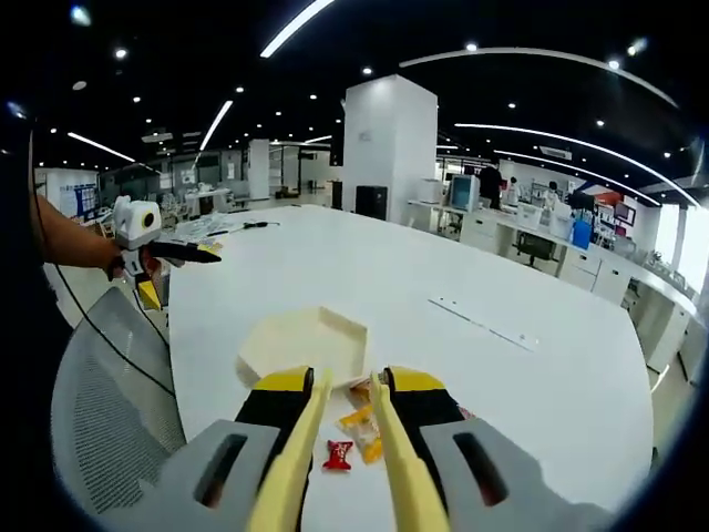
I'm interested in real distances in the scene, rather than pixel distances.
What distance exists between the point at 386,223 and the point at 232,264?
941 mm

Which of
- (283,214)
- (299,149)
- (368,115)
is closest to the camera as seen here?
(283,214)

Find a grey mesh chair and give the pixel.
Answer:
(105, 388)

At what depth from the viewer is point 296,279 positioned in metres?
0.646

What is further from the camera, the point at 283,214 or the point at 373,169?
the point at 373,169

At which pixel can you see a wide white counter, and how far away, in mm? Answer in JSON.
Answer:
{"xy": [532, 277], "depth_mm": 713}

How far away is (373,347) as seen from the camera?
0.406 metres

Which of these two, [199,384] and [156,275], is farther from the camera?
[156,275]

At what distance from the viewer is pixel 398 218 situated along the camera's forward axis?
308.8 cm

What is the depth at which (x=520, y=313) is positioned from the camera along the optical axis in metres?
0.494

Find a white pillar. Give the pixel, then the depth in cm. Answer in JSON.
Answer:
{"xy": [388, 150], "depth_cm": 276.3}

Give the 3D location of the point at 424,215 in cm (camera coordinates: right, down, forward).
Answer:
(112.7, -79.3, 338.0)

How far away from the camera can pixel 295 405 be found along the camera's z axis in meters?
0.072

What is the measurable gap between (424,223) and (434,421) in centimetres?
362.0

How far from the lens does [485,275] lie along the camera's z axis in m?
0.721

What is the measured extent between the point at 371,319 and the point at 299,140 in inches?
245.83

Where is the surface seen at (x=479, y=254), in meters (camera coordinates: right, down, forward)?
(0.575, -0.060, 0.938)

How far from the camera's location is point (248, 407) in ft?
0.225

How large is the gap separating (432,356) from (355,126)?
138.97 inches

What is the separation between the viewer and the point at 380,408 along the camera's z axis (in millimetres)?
78
